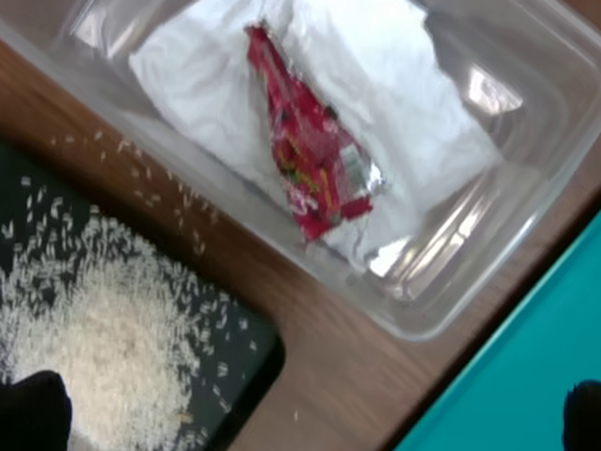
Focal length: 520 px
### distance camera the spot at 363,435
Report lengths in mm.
About 376mm from the camera.

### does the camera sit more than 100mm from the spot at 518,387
yes

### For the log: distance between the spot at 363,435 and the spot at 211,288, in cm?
About 15.3cm apart.

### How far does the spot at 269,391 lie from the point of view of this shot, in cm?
Estimated at 37.8cm.

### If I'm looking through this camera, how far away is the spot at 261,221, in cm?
The depth is 36.2cm.

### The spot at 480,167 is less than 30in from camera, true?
yes

